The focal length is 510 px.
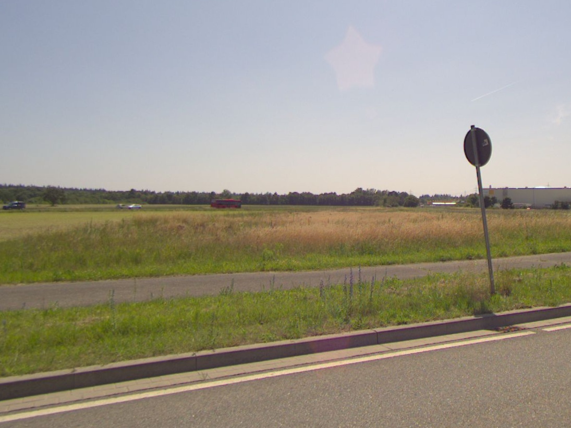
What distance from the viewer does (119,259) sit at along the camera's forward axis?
12.3 meters

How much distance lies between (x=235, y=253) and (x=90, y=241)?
430 cm

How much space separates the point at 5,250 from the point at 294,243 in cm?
690

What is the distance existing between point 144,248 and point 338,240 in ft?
17.1

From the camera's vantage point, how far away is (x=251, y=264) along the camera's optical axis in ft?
39.5

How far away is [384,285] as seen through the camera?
27.4ft

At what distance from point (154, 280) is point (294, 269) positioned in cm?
291

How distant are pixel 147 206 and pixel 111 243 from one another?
13938mm

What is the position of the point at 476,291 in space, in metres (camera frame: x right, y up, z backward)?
(3.00, -1.18, -7.77)

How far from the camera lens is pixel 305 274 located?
1042 cm

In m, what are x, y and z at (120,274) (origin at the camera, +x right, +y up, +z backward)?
(-3.18, -1.13, -10.78)

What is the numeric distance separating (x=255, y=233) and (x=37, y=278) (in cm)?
712

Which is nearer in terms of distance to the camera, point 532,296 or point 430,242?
point 532,296

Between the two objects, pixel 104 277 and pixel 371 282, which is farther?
pixel 104 277

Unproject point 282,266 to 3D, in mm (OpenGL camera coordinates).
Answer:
(-20, -1159, -12028)

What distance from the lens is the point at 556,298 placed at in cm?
705

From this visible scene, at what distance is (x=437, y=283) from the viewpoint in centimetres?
837

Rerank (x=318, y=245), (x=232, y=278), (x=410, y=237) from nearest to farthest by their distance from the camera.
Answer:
1. (x=232, y=278)
2. (x=318, y=245)
3. (x=410, y=237)

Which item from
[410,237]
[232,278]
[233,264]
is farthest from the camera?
[410,237]

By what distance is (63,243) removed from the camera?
47.5 feet

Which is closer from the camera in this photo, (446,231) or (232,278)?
(232,278)

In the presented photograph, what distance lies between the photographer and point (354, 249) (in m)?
14.7

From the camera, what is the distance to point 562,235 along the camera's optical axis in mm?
18899
